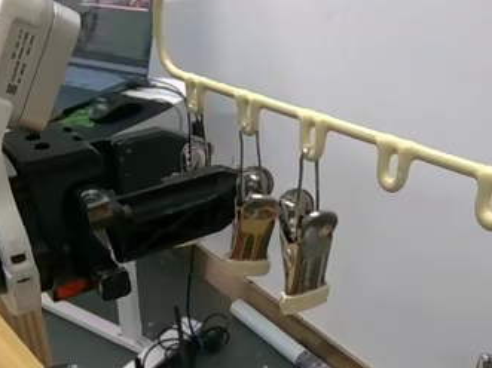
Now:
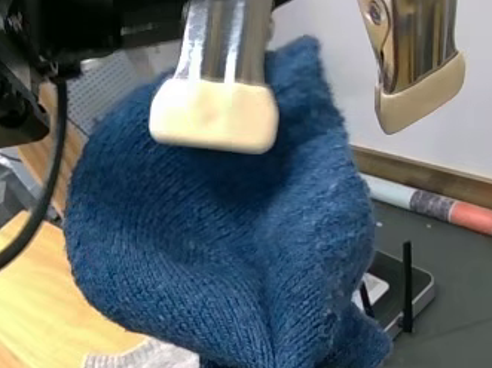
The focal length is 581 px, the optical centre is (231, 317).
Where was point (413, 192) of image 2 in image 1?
[303, 351]
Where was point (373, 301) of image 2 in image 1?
out of view
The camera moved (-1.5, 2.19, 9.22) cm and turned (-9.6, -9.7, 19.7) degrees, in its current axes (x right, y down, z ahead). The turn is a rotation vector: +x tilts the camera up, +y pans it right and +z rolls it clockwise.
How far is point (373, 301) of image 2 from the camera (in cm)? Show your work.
Same point in image 1: out of view, so can't triangulate
Estimated depth ≈ 106.3 cm
